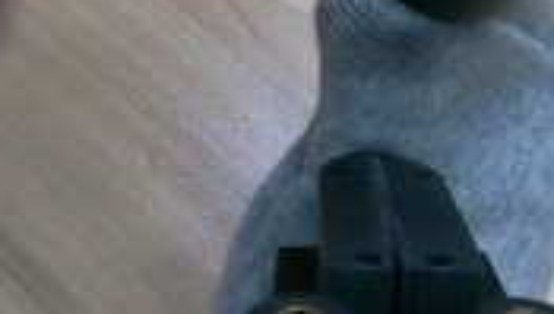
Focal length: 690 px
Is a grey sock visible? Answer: Yep
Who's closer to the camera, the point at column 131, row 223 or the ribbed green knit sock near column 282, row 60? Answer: Ribbed green knit sock not found
